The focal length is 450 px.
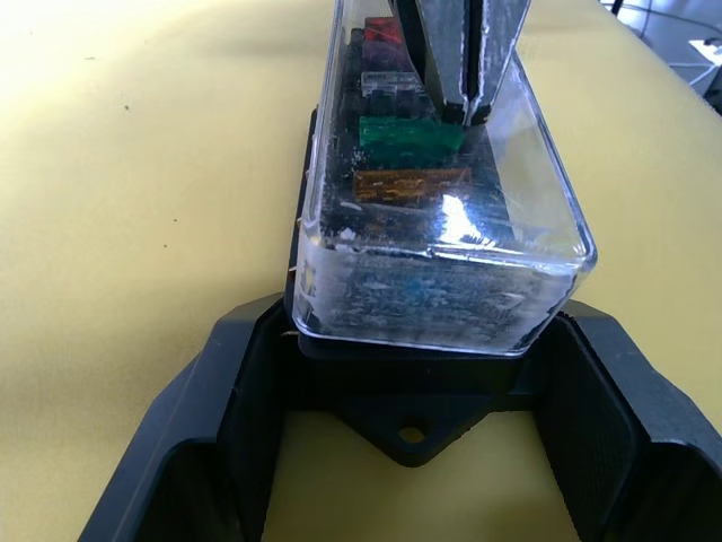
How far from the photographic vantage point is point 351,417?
7.7 centimetres

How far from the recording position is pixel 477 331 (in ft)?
0.226

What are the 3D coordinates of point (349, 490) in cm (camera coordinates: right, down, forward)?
(-0.2, 4.0, 8.1)

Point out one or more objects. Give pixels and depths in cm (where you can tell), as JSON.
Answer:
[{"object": "small fuses", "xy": [405, 151], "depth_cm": 7.5}, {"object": "clear cover", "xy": [434, 204]}]

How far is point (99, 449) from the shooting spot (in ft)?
0.277

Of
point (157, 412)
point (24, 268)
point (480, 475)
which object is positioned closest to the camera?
point (157, 412)

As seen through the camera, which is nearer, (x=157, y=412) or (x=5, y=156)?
(x=157, y=412)

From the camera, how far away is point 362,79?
89 mm

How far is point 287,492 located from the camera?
0.081 meters

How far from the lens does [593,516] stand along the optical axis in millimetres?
65

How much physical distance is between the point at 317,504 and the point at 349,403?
0.066ft

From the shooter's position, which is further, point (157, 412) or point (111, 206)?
point (111, 206)

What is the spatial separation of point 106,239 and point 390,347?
0.091 metres

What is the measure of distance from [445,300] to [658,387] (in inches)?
1.26

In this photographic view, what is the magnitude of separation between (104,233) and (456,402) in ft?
0.343

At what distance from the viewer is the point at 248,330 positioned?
7.2 centimetres

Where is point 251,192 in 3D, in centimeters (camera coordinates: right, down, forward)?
(-3.3, -2.3, 13.1)

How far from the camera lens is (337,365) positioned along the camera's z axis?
0.072 m
